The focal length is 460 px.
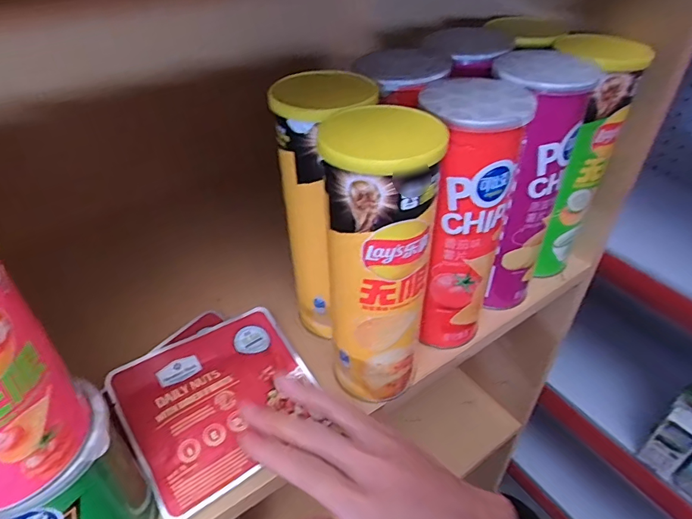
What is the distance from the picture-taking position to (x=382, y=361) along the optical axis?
0.33 m

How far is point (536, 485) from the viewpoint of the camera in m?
0.99

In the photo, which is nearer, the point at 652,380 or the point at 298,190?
the point at 298,190

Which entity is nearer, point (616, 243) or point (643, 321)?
point (643, 321)

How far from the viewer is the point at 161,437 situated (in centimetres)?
31.9

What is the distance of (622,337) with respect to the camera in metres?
0.88

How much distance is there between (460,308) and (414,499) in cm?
15.1

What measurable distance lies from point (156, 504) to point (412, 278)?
8.51 inches

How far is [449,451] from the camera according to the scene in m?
0.68

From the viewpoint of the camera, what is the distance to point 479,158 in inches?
11.24

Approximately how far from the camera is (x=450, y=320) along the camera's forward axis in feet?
1.25

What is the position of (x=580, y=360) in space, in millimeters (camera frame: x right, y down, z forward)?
(483, 209, 955)

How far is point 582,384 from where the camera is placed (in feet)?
3.18

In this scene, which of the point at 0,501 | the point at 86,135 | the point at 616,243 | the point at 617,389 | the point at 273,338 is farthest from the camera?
the point at 616,243

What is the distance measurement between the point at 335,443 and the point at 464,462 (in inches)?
18.34

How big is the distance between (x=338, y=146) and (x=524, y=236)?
0.676 feet

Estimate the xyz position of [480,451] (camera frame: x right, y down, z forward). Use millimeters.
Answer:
(194, 277, 669)

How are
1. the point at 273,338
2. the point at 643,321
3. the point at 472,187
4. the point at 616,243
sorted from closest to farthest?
the point at 472,187
the point at 273,338
the point at 643,321
the point at 616,243

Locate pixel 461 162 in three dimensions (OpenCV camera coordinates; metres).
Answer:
(0.071, -0.060, 0.287)

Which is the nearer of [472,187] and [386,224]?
[386,224]

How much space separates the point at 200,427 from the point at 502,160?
10.62 inches

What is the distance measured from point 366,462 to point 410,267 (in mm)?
119

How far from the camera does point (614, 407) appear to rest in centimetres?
94.6
